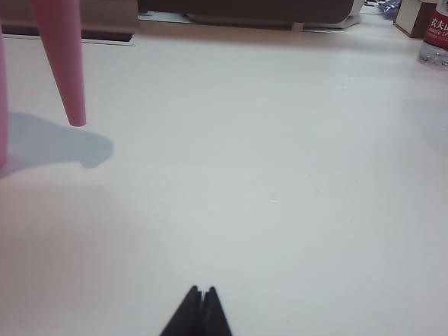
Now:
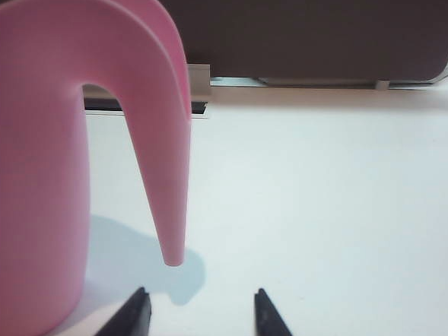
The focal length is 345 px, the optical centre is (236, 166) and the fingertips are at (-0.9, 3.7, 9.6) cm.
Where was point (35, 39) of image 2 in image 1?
out of view
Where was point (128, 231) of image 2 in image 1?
[46, 122]
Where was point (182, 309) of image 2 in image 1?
[91, 170]
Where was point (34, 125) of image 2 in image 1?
out of view
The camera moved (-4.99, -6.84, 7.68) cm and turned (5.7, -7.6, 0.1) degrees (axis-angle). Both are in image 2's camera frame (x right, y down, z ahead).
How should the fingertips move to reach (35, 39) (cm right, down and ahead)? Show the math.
In image 1: out of view, so can't triangulate
Depth ~ 14.0 cm
Right of the camera = (x - centre x) * depth / focal length = (35 - 236) * 14.0 / 345 = -8.2 cm
Down from the camera = (y - centre y) * depth / focal length = (39 - 166) * 14.0 / 345 = -5.2 cm
From the fingertips = (right, down, depth) - fingertips = (-8.2, -5.2, 14.0) - (-0.9, 3.7, 9.6) = (-7.3, -8.9, 4.4) cm
If I closed now, would that point be between the fingertips? no
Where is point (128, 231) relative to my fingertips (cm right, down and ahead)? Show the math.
In image 1: (46, 122)
Lens distortion: small
Corrected for the turn = (46, 122) rotated by (-5.7, 7.6, -0.1) degrees = (103, 158)
Parallax in y = 158 - 231 = -73 px
Pixels from centre = 158 - 166 = -8 px
Depth = (focal length * move down - pixels from centre * move ahead) / parallax = (345 * (-6.84) - (-8) * 7.68) / (-73) = (-2359.8 - (-61.44)) / (-73) = -2298.36 / (-73) = 31.5 cm
Right of the camera = (x - centre x) * depth / focal length = (128 - 236) * 31.5 / 345 = -9.9 cm
Down from the camera = (y - centre y) * depth / focal length = (231 - 166) * 31.5 / 345 = 5.9 cm
From the fingertips = (right, down, depth) - fingertips = (-9.9, 5.9, 31.5) - (-0.9, 3.7, 9.6) = (-9.0, 2.2, 21.9) cm
If I closed now, would that point be between the fingertips? no
